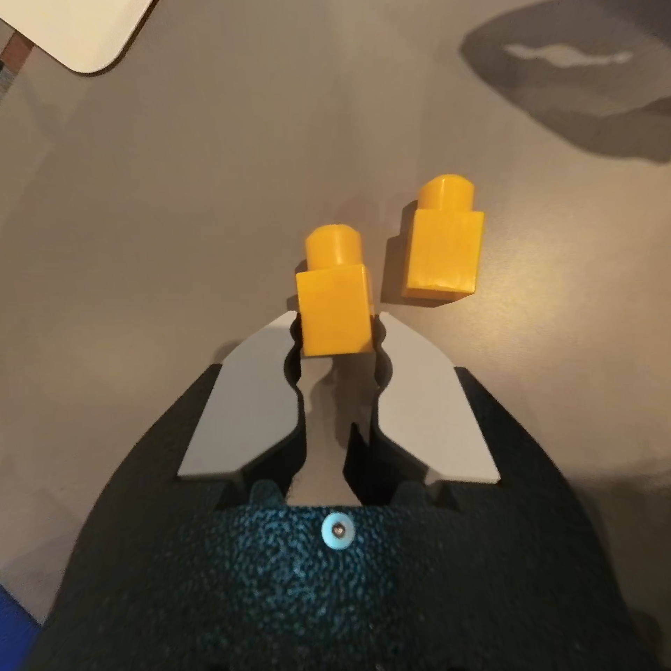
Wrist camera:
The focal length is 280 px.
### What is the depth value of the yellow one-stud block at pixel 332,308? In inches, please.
Roughly 4.9 in.

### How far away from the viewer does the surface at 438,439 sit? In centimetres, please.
Roughly 7.0 cm.

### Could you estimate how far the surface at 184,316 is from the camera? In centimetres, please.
Roughly 18.5 cm.

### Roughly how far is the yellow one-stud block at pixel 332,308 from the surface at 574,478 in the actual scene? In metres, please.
Roughly 0.162 m.

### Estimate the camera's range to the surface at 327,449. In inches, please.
Roughly 6.8 in.

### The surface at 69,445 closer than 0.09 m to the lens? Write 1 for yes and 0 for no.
0

